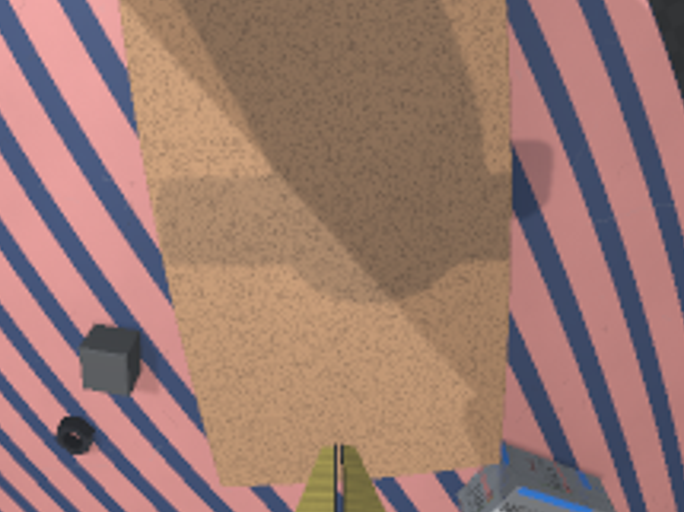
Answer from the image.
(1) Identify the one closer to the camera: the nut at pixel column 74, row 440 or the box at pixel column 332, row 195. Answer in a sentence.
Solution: That's the box.
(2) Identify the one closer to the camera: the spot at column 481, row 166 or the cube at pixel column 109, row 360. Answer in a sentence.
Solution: That's the spot at column 481, row 166.
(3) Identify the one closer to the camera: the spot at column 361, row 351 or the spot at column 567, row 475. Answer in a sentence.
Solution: That's the spot at column 361, row 351.
